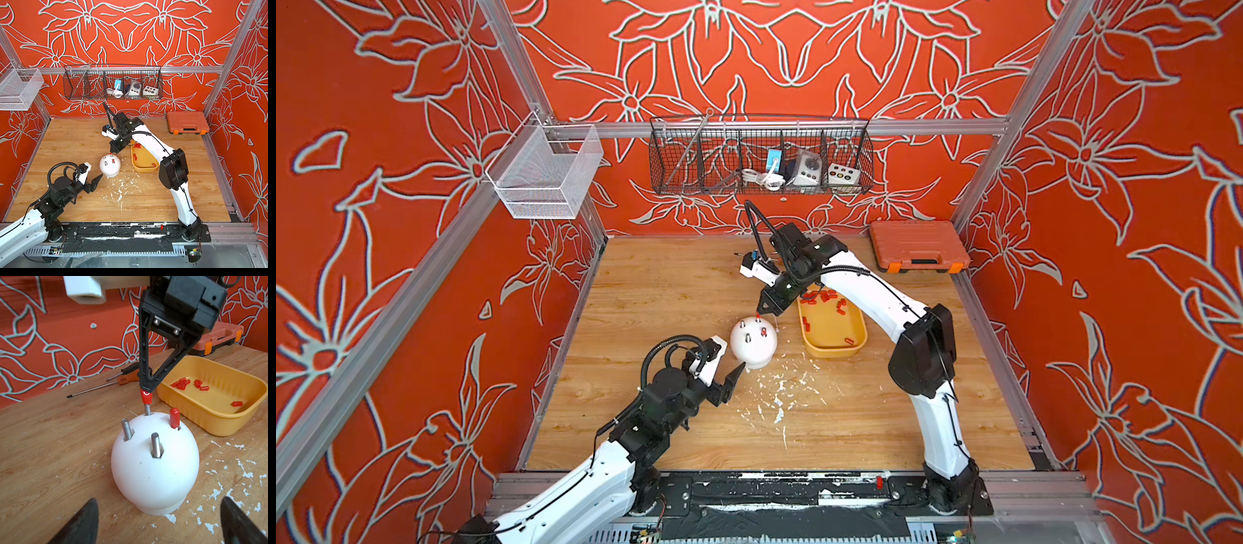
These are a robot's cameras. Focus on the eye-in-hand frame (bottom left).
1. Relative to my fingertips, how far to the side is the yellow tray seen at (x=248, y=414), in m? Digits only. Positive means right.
0.168
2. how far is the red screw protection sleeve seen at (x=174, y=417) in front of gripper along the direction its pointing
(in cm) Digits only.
10.8
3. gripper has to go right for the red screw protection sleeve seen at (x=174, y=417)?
Yep.
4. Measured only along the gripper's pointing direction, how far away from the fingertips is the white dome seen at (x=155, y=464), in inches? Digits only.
2.7
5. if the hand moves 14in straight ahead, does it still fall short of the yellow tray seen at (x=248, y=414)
Nope.
